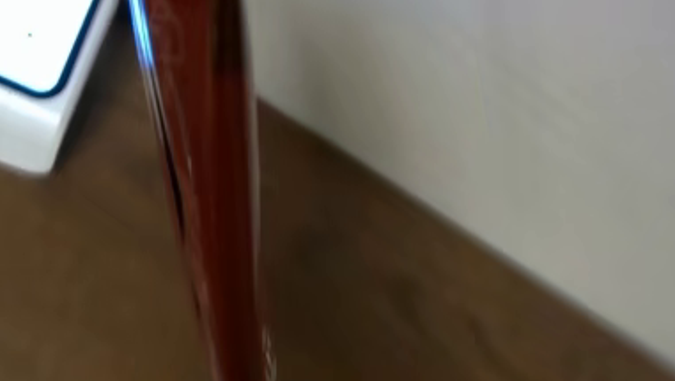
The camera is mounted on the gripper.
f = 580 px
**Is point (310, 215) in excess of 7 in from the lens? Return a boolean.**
true

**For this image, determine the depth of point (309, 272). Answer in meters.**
approx. 0.440 m

